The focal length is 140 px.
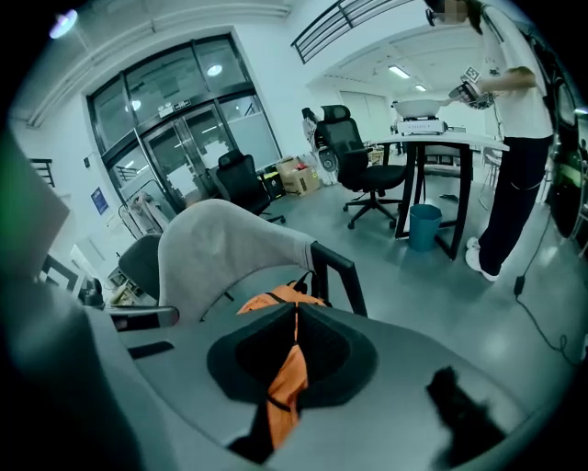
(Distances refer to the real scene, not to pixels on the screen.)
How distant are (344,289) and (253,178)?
1.594 meters

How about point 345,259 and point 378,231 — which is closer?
point 345,259

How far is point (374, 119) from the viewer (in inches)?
146.71

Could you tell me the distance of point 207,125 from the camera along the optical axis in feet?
6.727

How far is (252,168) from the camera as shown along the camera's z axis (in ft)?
5.301

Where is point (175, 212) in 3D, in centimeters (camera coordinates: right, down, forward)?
(-243.5, -46.1, 222.8)

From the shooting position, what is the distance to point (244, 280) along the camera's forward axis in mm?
1239

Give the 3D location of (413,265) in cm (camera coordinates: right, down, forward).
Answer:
(78.3, 19.7, 76.3)

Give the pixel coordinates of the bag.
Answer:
[281, 299]

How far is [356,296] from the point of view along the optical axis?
0.843ft

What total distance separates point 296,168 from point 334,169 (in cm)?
74.6

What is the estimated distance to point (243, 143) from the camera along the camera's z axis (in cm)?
255.4

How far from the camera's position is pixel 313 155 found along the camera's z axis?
261.0 cm

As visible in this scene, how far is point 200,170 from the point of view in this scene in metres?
2.303

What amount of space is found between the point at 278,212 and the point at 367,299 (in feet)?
6.158

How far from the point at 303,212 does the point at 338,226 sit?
0.689m

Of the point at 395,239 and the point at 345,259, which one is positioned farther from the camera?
the point at 395,239

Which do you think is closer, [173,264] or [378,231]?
[173,264]
